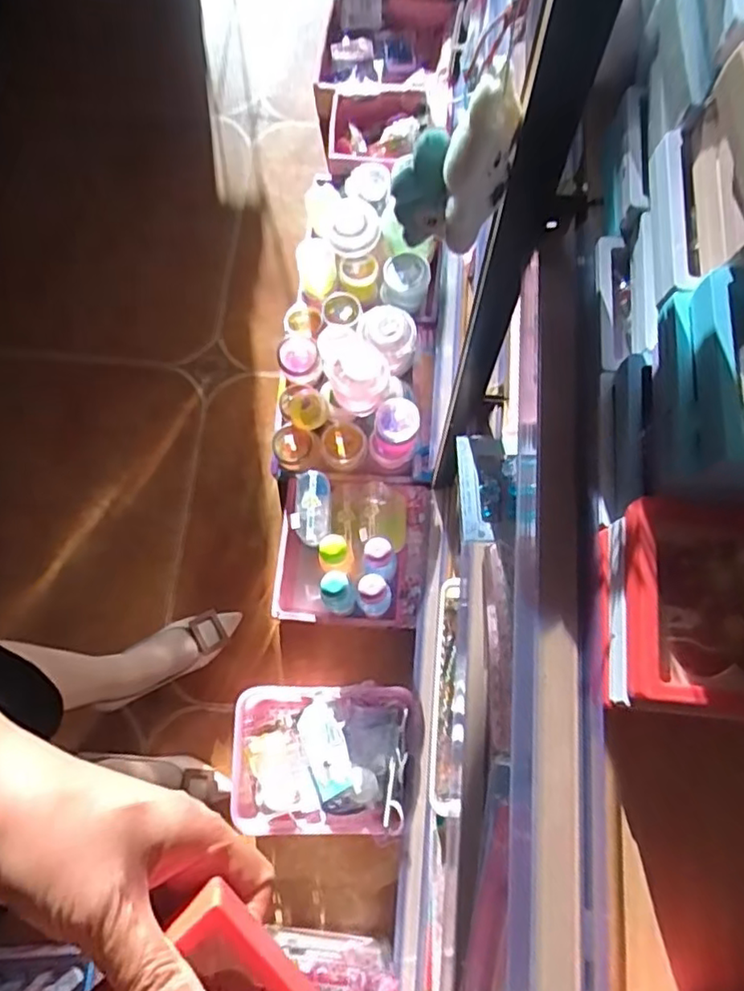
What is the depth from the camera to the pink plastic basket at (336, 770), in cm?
93.4
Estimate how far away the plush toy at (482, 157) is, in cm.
36.0
